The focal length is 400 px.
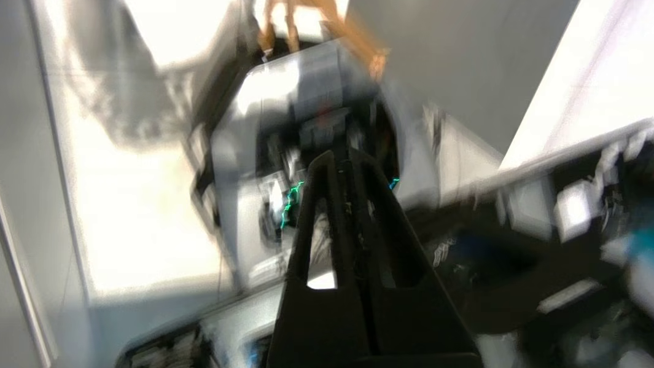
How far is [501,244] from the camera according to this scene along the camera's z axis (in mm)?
423

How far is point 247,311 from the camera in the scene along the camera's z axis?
1.519 ft

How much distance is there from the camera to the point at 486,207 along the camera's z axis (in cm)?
49.4

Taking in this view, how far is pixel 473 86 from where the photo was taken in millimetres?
279

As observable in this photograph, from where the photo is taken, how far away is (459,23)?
28.9 centimetres

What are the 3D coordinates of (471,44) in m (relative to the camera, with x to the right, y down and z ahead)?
(0.100, -0.097, 0.279)

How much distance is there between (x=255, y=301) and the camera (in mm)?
462

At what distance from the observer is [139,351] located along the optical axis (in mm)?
462

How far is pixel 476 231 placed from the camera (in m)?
0.46

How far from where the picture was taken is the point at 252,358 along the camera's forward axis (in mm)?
475
